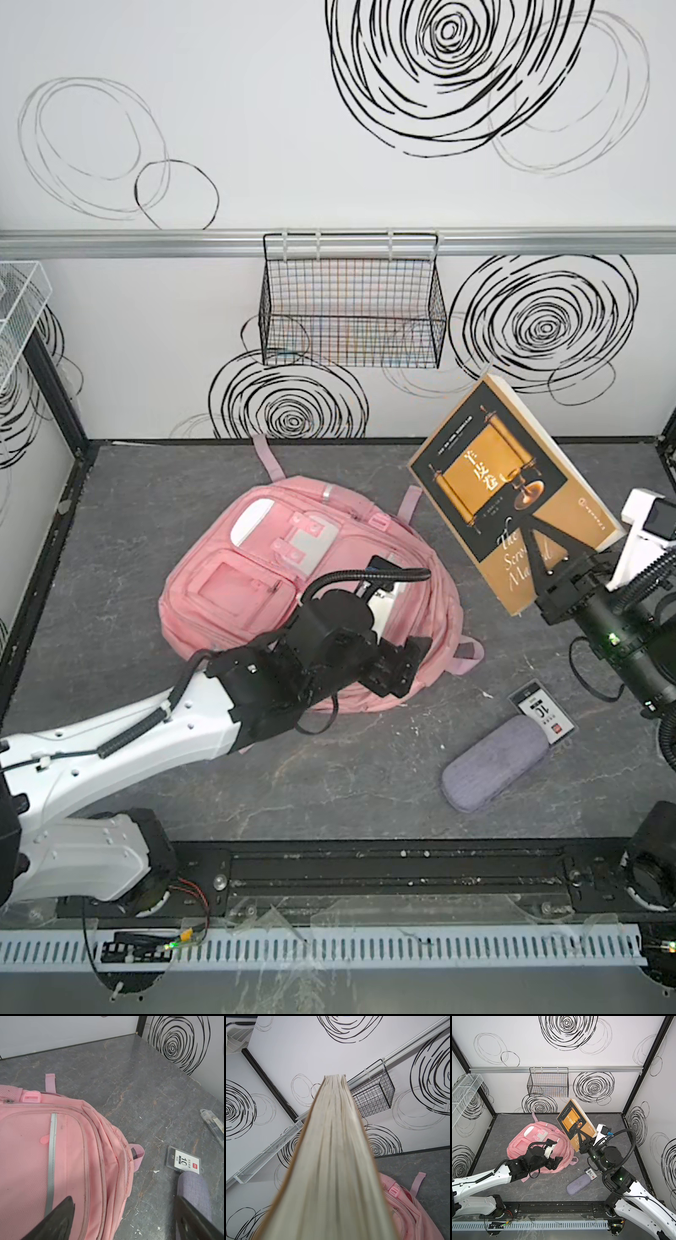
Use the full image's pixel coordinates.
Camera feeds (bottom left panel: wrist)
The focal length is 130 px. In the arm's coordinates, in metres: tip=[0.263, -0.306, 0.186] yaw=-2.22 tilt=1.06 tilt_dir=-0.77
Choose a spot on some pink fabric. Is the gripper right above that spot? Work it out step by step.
Pink fabric: at (24, 1152)
Spot straight below the gripper: (108, 1210)
Error right in the picture ≈ -0.143 m
Error up in the picture ≈ 0.078 m
Picture right, in the arm's axes = (cos(yaw), sin(yaw)) = (cos(-2.22), sin(-2.22)) = (-0.605, -0.797)
Picture up, in the arm's axes = (-sin(yaw), cos(yaw)) = (0.797, -0.605)
Move = error right × picture right + error up × picture up = -0.143 × (-0.605, -0.797) + 0.078 × (0.797, -0.605) = (0.149, 0.067) m
Target = tip + move = (0.263, -0.306) + (0.149, 0.067) = (0.412, -0.239) m
Distance to move = √(0.149² + 0.067²) = 0.163 m
Lined up (within 0.02 m)? 0.163 ≥ 0.02, so no
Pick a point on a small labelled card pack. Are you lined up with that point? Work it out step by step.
Small labelled card pack: at (183, 1160)
Spot straight below the gripper: (108, 1210)
Error right in the picture ≈ 0.185 m
Error up in the picture ≈ 0.103 m
Picture right, in the arm's axes = (cos(yaw), sin(yaw)) = (cos(-2.22), sin(-2.22)) = (-0.605, -0.797)
Picture up, in the arm's axes = (-sin(yaw), cos(yaw)) = (0.797, -0.605)
Move = error right × picture right + error up × picture up = 0.185 × (-0.605, -0.797) + 0.103 × (0.797, -0.605) = (-0.030, -0.210) m
Target = tip + move = (0.263, -0.306) + (-0.030, -0.210) = (0.233, -0.516) m
Distance to move = √((-0.030)² + (-0.210)²) = 0.212 m
Lined up (within 0.02 m)? 0.212 ≥ 0.02, so no
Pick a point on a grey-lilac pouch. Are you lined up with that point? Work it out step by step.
Grey-lilac pouch: at (193, 1190)
Spot straight below the gripper: (108, 1210)
Error right in the picture ≈ 0.174 m
Error up in the picture ≈ 0.035 m
Picture right, in the arm's axes = (cos(yaw), sin(yaw)) = (cos(-2.22), sin(-2.22)) = (-0.605, -0.797)
Picture up, in the arm's axes = (-sin(yaw), cos(yaw)) = (0.797, -0.605)
Move = error right × picture right + error up × picture up = 0.174 × (-0.605, -0.797) + 0.035 × (0.797, -0.605) = (-0.077, -0.160) m
Target = tip + move = (0.263, -0.306) + (-0.077, -0.160) = (0.186, -0.466) m
Distance to move = √((-0.077)² + (-0.160)²) = 0.178 m
Lined up (within 0.02 m)? 0.178 ≥ 0.02, so no
